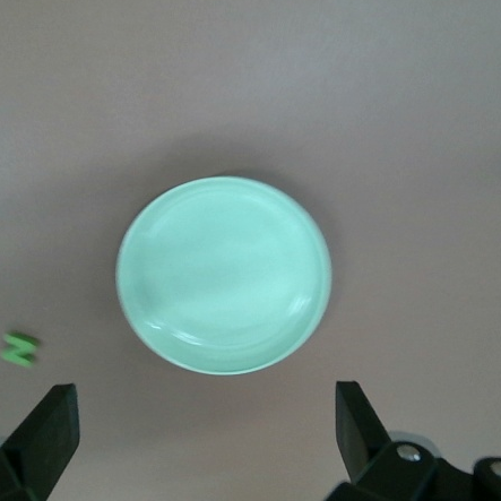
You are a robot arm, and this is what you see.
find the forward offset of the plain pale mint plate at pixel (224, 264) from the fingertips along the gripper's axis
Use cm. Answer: 27 cm
